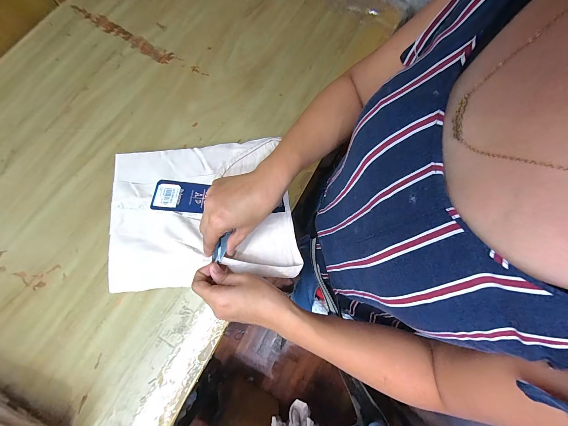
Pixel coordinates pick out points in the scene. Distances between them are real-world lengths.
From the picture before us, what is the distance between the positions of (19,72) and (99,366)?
52.7 cm

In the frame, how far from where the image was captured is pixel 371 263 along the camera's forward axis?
222 millimetres

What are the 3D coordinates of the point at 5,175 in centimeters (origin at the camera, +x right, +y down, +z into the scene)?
(-44.5, -6.0, 40.0)

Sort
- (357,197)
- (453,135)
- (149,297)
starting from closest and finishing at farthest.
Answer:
(453,135) < (357,197) < (149,297)

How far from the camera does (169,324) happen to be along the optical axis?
1.147 feet

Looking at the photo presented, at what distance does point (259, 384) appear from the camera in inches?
41.81

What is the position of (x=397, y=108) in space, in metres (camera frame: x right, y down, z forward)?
(0.092, -0.084, 0.203)

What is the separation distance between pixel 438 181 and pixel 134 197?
37.1cm

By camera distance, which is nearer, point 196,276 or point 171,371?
point 196,276

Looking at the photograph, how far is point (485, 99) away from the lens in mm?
159

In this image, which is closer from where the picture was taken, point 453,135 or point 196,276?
point 453,135

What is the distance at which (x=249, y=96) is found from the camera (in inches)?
17.79

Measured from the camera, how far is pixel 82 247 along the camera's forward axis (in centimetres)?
37.8

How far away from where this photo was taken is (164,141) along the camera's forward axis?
425 mm

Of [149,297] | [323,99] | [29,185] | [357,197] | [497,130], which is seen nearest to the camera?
[497,130]

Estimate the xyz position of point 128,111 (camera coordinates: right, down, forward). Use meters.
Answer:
(-0.275, -0.179, 0.443)

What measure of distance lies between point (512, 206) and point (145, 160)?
1.366 feet

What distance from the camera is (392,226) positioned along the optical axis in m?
0.200

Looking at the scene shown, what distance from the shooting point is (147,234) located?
345 mm

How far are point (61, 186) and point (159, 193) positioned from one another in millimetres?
182

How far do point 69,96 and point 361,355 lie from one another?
615 mm

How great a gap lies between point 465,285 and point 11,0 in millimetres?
800

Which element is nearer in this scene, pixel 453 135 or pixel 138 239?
pixel 453 135
